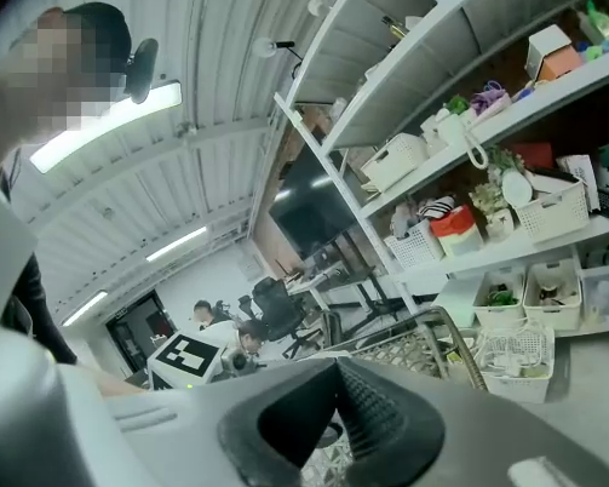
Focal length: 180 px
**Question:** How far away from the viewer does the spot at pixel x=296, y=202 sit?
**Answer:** About 1.70 m.

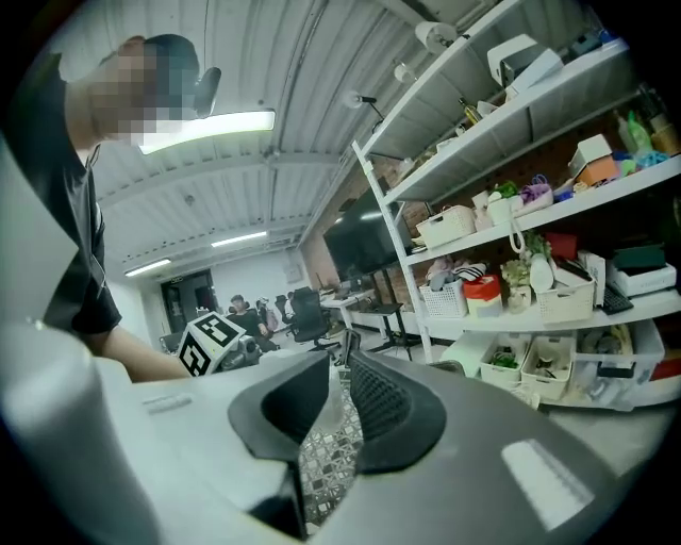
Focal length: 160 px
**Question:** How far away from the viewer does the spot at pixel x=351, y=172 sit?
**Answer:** About 2.09 m.

